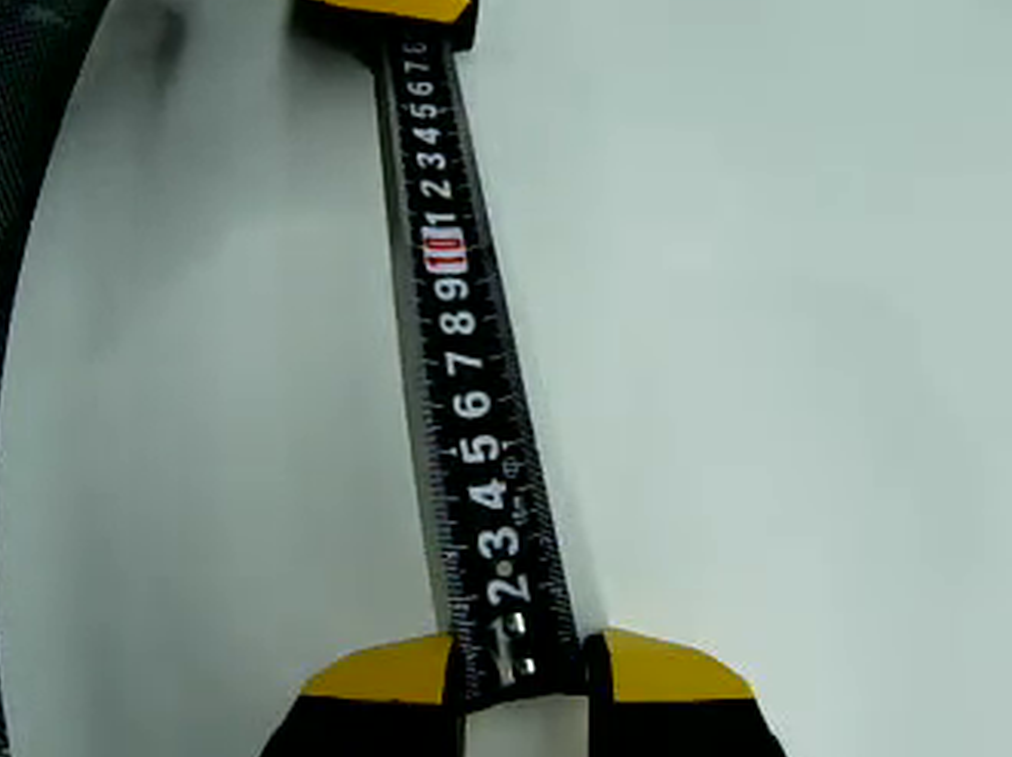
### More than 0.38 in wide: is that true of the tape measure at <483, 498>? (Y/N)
Y

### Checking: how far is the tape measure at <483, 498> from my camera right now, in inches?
4.7 in

